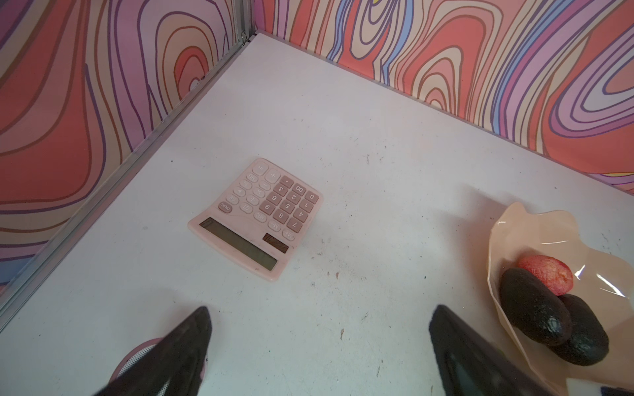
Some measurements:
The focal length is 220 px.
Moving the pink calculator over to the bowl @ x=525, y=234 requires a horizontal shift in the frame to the right.
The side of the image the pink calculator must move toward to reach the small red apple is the right.
